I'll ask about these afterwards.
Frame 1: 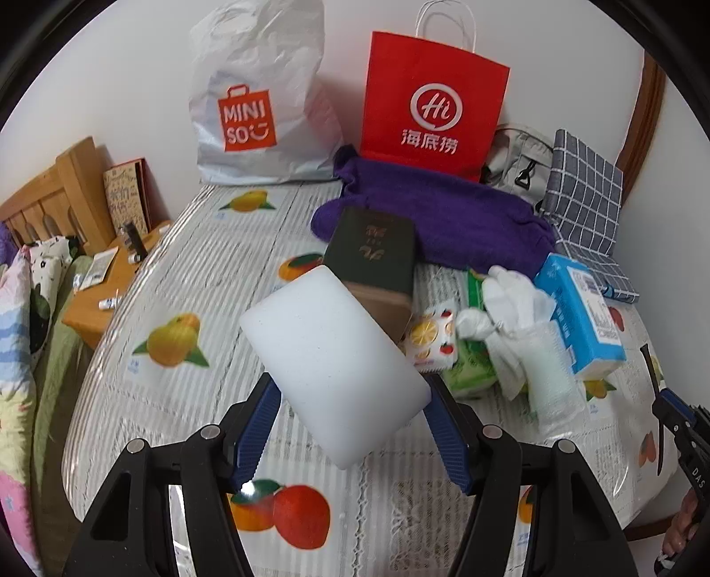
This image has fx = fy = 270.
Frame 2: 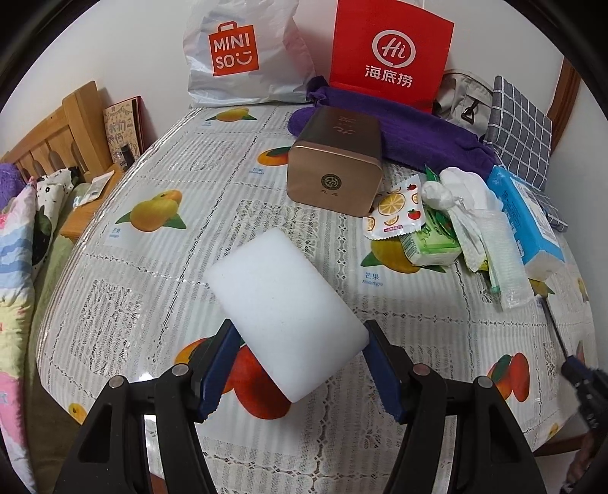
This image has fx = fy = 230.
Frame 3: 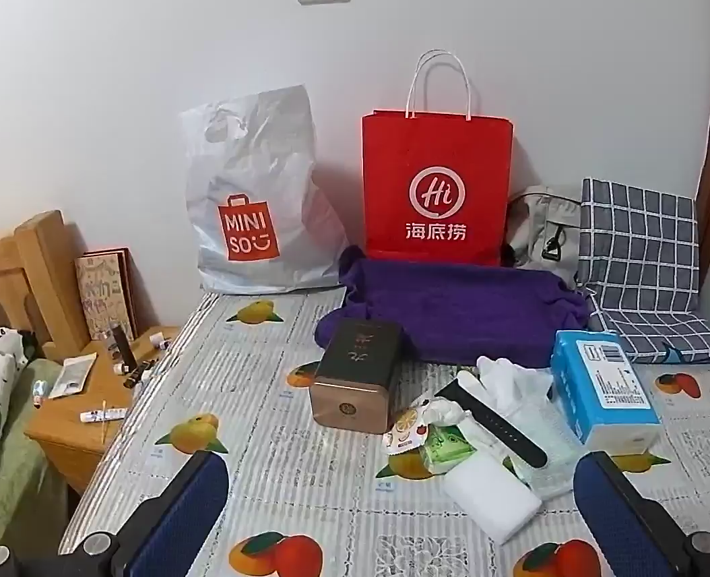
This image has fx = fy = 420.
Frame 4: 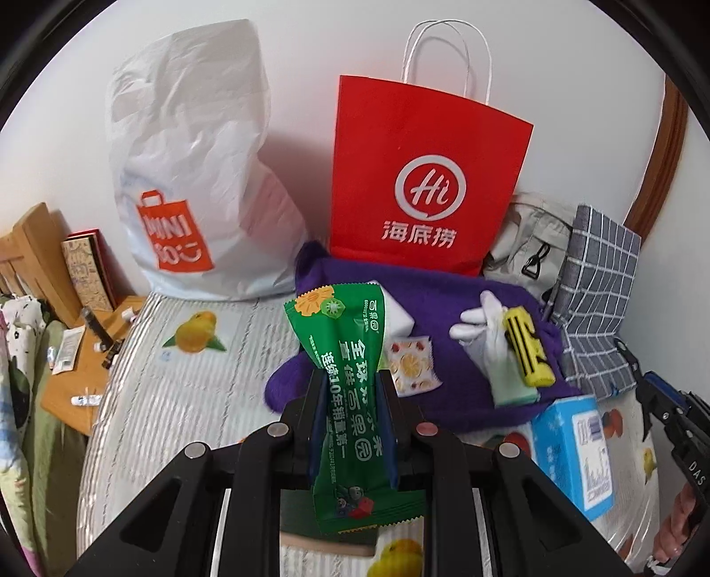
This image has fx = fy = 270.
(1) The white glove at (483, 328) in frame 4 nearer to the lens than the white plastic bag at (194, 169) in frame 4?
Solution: No
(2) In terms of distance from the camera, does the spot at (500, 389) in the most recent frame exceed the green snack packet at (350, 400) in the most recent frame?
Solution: Yes
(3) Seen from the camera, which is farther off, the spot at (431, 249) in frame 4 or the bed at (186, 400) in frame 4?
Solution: The spot at (431, 249) in frame 4
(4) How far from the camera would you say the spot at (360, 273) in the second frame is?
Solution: 18.4 centimeters
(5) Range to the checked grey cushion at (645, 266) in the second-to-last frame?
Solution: 57.2 centimeters
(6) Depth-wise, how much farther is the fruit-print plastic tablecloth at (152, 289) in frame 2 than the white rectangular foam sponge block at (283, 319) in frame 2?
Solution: 6.0 centimeters
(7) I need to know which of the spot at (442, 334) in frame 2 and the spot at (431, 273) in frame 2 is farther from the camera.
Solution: The spot at (431, 273) in frame 2
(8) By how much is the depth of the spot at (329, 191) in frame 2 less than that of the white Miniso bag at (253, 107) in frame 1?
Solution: 7.0 centimeters
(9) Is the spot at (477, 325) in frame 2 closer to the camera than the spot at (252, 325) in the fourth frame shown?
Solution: Yes
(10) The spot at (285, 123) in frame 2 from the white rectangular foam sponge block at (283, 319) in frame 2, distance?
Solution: 33.1 centimeters
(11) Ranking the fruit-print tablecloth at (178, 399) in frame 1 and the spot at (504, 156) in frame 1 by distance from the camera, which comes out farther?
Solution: The spot at (504, 156) in frame 1
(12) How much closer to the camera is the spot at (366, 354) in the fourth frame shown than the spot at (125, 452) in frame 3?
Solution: 26.8 centimeters
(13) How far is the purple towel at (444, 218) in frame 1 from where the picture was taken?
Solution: 38.7 centimeters
